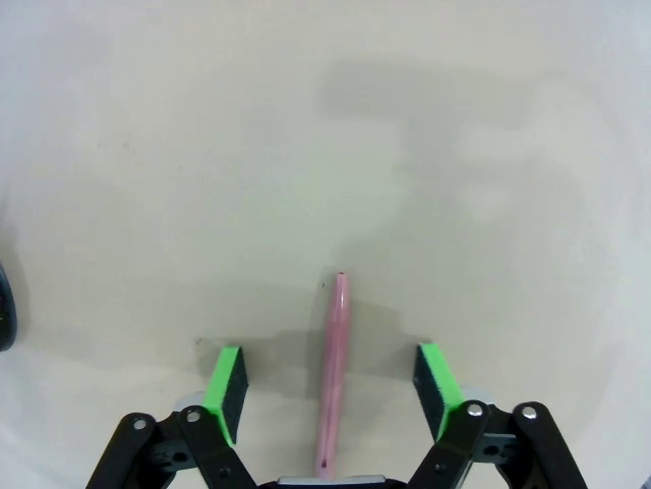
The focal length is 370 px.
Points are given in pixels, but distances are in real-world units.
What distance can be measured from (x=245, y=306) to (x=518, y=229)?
0.378ft

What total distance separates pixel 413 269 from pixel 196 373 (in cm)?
10.8

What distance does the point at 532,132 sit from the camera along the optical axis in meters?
0.12

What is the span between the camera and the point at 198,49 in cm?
11.8

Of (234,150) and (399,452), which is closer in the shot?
(234,150)

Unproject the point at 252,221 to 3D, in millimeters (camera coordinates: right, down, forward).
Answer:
(-27, -12, 138)

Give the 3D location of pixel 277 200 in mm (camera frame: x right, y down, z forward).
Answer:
(-18, -20, 135)

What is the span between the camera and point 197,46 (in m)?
0.12

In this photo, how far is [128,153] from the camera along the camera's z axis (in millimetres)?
130

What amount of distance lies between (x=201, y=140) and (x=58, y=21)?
10.0 centimetres

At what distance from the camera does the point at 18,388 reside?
174 mm

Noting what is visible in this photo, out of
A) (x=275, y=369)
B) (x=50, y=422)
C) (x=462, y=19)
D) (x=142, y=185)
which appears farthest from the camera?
(x=50, y=422)

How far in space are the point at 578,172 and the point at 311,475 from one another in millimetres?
199

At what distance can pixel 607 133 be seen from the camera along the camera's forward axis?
12.0 cm

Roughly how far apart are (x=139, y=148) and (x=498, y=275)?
154mm

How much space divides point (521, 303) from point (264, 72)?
0.14 m

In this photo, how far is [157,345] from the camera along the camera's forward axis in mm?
156

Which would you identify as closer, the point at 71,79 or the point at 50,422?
the point at 71,79

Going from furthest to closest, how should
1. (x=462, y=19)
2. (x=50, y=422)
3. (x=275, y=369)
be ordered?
1. (x=50, y=422)
2. (x=275, y=369)
3. (x=462, y=19)

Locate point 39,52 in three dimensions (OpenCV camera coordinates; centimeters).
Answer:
(-13.4, -9.4, 11.6)

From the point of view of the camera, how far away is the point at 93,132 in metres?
0.13

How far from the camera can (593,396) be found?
0.527 feet
